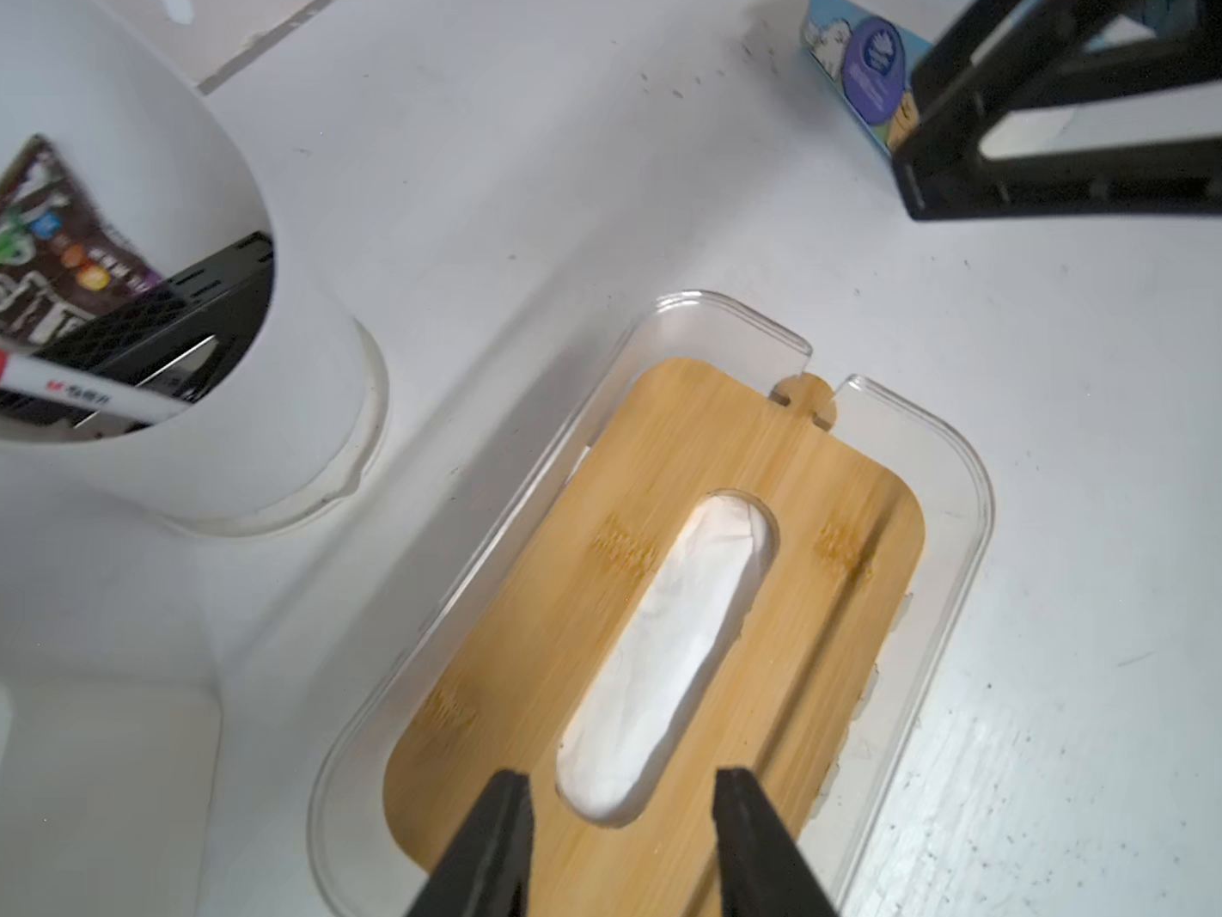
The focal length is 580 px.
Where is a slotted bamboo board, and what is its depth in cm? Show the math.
Pixel: (622, 893)
Opposite edges: (513, 567), (826, 773)
Apparent size = √((826 − 513)² + (773 − 567)²) = 375 px
Actual size ≈ 10.4 cm
Depth = focal length × actual size / apparent size = 580 × 10.4 / 375 = 16.1 cm
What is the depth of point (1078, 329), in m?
0.317
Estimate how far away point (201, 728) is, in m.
0.236
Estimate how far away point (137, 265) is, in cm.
23.1
